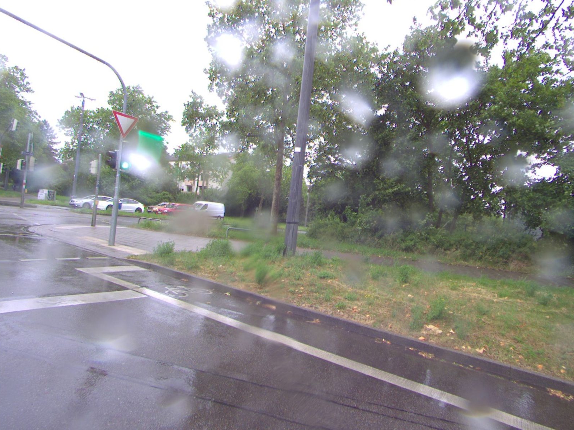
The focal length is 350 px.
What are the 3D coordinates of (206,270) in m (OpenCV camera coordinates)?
(-1.83, 1.23, 8.16)

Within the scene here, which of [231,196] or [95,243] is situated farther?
[231,196]

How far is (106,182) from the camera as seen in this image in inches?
2319

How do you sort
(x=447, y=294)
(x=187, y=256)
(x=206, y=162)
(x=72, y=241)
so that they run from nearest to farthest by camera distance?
(x=447, y=294) < (x=187, y=256) < (x=72, y=241) < (x=206, y=162)

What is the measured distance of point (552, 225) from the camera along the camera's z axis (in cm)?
1242

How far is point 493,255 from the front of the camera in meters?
13.0

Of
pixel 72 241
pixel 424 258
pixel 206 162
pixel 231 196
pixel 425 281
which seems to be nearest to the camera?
pixel 425 281

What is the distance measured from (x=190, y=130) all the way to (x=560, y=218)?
1732 cm

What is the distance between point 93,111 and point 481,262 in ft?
140

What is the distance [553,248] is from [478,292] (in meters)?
8.40

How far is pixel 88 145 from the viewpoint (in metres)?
41.3

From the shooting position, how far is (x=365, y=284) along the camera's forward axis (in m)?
7.29

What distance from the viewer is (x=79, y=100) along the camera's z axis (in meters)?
10.6

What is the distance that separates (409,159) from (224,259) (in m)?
11.3

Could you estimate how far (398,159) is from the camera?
18.1m

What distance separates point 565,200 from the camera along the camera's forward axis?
12305 millimetres

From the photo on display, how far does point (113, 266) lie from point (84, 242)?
3.94m

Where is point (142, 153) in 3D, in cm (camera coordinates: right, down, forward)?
(-1650, -676, 4177)

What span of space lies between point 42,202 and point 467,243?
36.3m

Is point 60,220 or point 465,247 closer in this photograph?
point 465,247

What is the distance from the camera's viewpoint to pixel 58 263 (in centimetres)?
782

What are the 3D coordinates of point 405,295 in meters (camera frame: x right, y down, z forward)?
(2.32, 1.52, 6.74)

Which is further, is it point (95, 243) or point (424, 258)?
point (424, 258)
